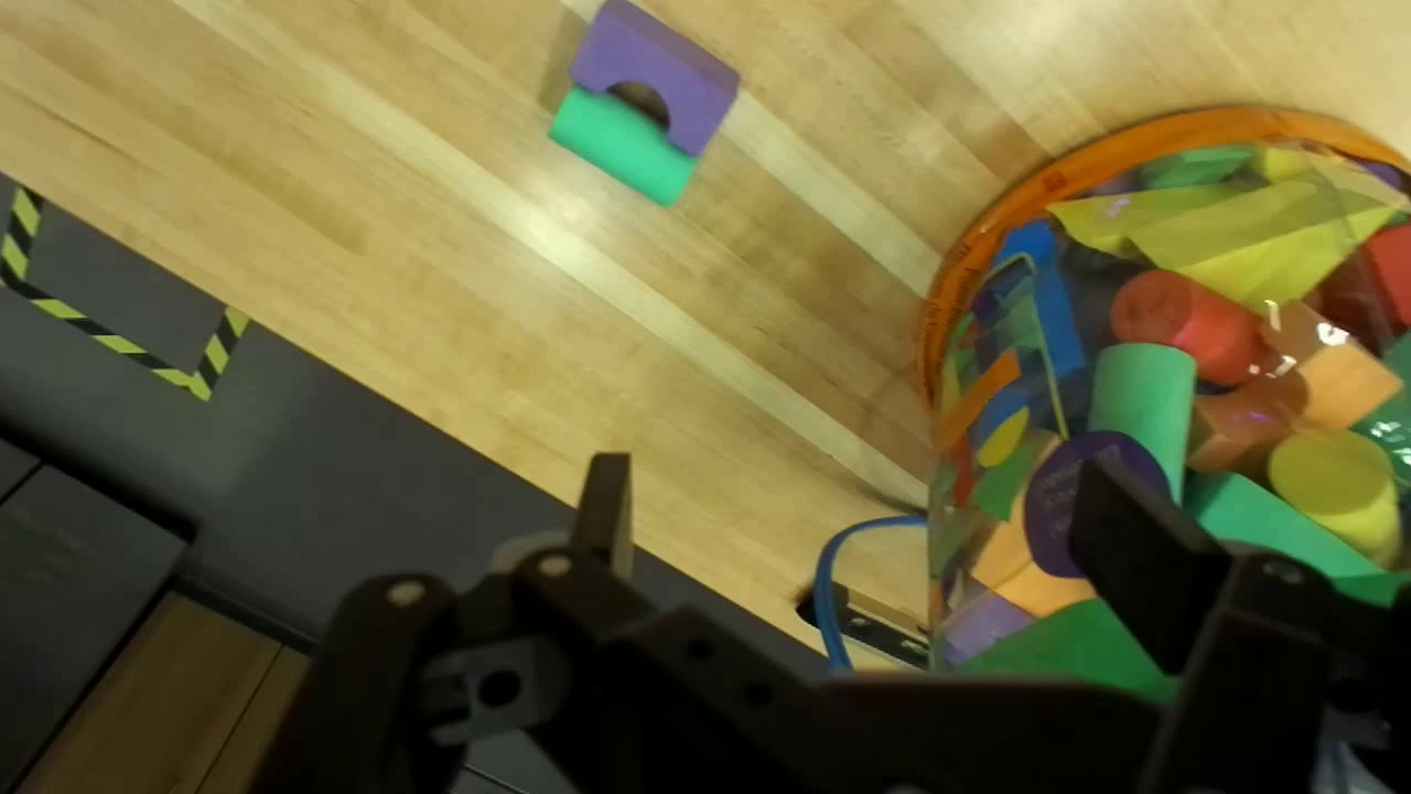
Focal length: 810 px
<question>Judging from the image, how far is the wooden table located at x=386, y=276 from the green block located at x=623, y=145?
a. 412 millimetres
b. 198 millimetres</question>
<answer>b. 198 millimetres</answer>
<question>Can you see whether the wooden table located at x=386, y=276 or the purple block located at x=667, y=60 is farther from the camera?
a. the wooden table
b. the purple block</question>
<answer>a. the wooden table</answer>
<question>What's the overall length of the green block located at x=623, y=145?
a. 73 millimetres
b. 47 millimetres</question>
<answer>a. 73 millimetres</answer>
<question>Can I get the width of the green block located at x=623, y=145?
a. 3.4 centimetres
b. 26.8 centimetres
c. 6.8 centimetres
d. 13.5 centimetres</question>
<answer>a. 3.4 centimetres</answer>
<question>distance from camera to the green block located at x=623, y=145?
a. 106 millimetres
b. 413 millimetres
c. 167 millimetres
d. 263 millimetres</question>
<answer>b. 413 millimetres</answer>
